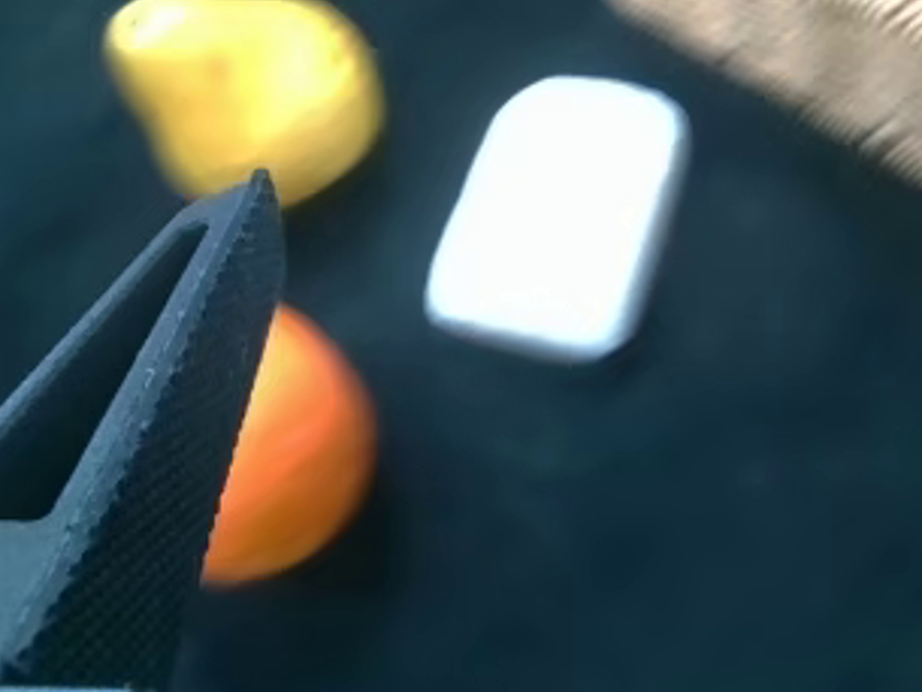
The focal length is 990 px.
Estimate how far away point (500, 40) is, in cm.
36.2
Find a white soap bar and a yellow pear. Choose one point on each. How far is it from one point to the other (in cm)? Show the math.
White soap bar: at (554, 234), depth ≈ 29.6 cm
Yellow pear: at (246, 67), depth ≈ 30.5 cm
Gap across the image ≈ 10.9 cm
Depth gap = 30.5 - 29.6 = 0.9 cm
Distance = sqrt(gap across the image^2 + depth gap^2) = sqrt(10.9^2 + 0.9^2) = 10.9 cm
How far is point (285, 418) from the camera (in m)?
0.245
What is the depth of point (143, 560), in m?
0.087
